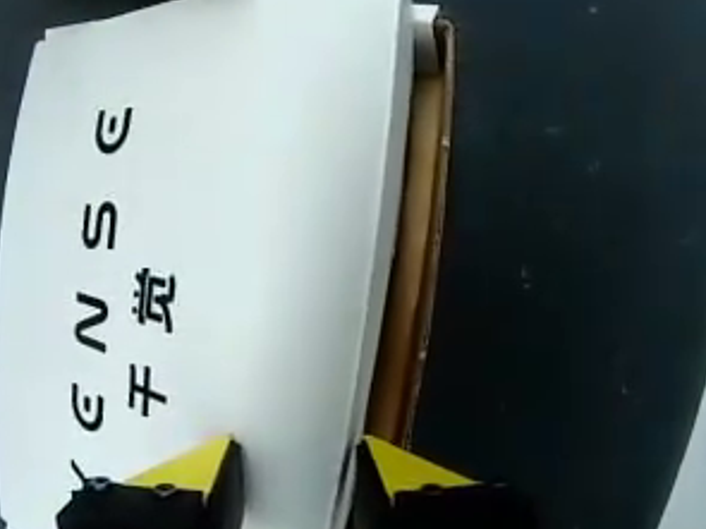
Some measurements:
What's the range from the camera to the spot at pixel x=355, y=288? ~9.6 centimeters
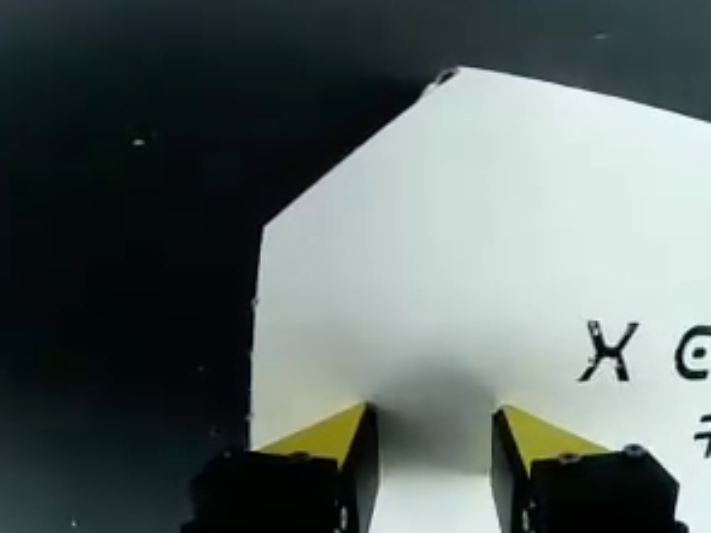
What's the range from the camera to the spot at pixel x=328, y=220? ~11.2 centimeters
